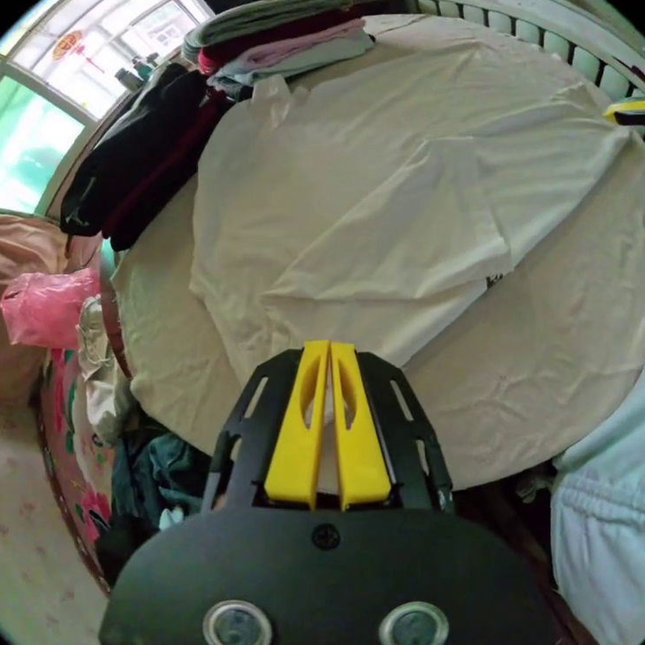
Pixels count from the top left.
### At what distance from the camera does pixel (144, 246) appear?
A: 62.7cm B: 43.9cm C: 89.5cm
B

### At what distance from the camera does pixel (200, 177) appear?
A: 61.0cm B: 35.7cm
B

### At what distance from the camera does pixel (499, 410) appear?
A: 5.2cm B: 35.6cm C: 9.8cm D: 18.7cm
D

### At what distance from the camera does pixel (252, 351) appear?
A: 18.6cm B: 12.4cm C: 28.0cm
C

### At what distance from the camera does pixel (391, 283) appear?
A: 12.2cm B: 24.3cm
B

